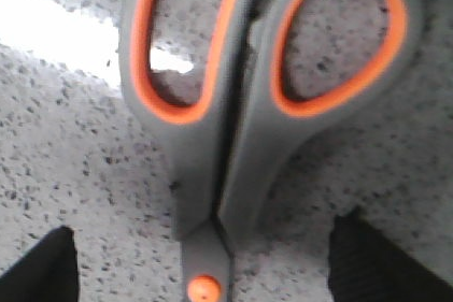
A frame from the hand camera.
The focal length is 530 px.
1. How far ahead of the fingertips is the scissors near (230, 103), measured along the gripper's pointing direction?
0.044 m ahead.
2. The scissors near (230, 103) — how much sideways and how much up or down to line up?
0.007 m right and 0.022 m up, then it's aligned.
